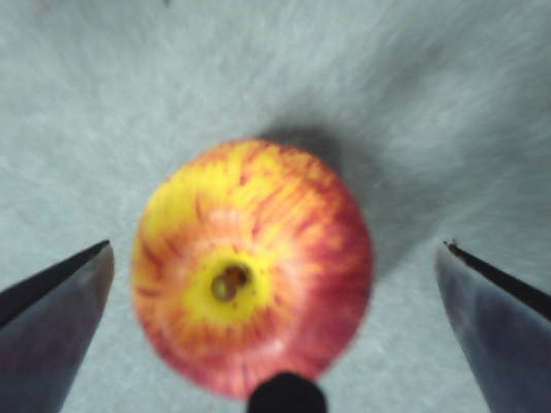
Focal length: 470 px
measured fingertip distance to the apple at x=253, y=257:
1.0 centimetres
